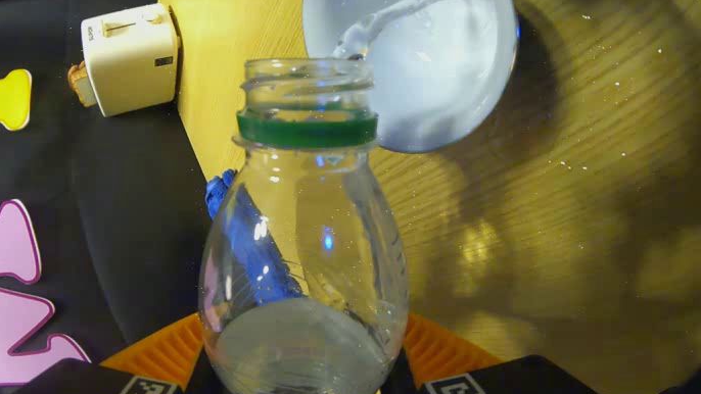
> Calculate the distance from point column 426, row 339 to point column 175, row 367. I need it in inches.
3.4 inches
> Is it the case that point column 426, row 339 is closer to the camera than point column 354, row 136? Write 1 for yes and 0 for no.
0
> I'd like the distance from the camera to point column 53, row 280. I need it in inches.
10.9 inches
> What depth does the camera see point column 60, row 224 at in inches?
12.1 inches
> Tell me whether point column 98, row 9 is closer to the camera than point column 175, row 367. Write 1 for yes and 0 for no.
0
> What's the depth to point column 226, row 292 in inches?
3.1 inches
